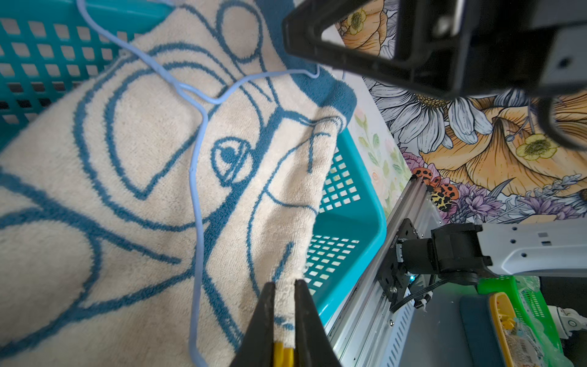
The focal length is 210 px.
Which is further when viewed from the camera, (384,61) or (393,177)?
(393,177)

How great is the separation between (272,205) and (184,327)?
9.5 centimetres

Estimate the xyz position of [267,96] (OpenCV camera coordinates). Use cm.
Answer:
(-1.9, -7.2, 19.5)

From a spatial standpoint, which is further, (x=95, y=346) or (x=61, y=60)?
(x=61, y=60)

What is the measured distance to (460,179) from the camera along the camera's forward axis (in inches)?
23.15

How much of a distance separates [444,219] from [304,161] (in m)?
0.676

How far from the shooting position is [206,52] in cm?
16.0

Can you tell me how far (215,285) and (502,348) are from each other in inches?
26.29

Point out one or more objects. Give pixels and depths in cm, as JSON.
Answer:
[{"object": "teal plastic basket", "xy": [349, 222], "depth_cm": 27.2}]

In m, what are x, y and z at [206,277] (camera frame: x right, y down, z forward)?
(-0.052, 0.060, 0.132)

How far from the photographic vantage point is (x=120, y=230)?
0.107 metres

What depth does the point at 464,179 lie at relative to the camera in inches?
22.97

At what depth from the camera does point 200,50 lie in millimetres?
156

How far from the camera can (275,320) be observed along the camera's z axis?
8.7 cm

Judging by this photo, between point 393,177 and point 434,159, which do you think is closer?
point 393,177

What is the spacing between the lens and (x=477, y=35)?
0.249 feet

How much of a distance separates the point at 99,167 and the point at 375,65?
0.141 meters

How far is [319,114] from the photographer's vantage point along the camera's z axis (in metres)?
0.241
